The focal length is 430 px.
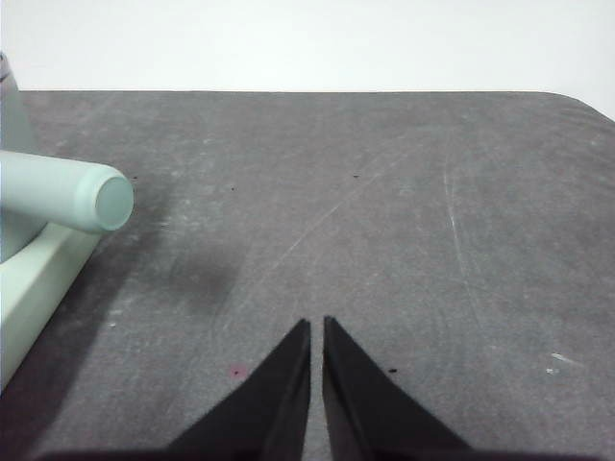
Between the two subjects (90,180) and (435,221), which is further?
(435,221)

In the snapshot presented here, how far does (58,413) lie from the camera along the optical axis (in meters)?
0.224

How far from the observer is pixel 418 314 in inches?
11.36

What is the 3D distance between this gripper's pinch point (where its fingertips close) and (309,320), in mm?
162

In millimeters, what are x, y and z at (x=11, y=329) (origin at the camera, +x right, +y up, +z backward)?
(-147, -49, -210)

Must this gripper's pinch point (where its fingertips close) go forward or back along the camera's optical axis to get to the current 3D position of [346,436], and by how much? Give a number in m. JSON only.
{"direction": "back", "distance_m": 0.037}

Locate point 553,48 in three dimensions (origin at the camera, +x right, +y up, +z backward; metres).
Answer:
(0.360, 0.273, -0.656)

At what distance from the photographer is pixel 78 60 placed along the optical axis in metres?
0.650

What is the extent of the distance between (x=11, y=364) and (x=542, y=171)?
19.21 inches

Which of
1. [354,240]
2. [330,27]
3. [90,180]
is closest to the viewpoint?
[90,180]

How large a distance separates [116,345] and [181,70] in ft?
1.690

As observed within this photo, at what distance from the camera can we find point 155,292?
0.984 ft

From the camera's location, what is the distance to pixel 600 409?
23.4cm

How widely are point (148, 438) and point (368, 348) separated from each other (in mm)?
129

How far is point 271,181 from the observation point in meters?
0.439

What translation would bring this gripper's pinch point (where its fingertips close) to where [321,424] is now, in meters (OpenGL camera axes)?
(0.002, -0.070, -0.100)

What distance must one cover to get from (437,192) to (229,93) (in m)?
0.389

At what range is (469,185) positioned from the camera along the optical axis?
0.439m

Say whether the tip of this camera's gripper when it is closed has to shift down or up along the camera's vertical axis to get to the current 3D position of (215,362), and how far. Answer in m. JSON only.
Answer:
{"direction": "down", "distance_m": 0.048}

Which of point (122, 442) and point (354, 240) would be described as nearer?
point (122, 442)

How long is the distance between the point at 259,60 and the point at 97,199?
534 mm

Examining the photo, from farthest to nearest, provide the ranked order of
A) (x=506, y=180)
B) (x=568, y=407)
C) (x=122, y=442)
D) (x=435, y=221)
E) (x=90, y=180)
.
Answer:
(x=506, y=180) → (x=435, y=221) → (x=568, y=407) → (x=122, y=442) → (x=90, y=180)

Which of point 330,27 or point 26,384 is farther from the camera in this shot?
point 330,27

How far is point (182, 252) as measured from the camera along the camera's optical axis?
33.8 centimetres

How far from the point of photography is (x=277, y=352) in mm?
99

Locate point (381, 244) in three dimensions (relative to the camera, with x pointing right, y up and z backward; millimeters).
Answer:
(54, -12, -353)

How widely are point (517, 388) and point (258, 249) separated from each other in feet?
0.660
